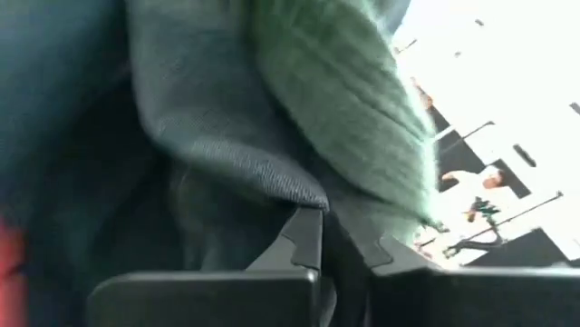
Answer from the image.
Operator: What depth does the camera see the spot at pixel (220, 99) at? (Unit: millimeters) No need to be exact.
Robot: The spot at pixel (220, 99) sits about 119 millimetres away.
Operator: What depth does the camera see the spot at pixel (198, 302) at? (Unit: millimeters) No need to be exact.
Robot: The spot at pixel (198, 302) sits about 35 millimetres away.
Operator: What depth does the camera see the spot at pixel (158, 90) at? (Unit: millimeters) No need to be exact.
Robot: The spot at pixel (158, 90) sits about 118 millimetres away.
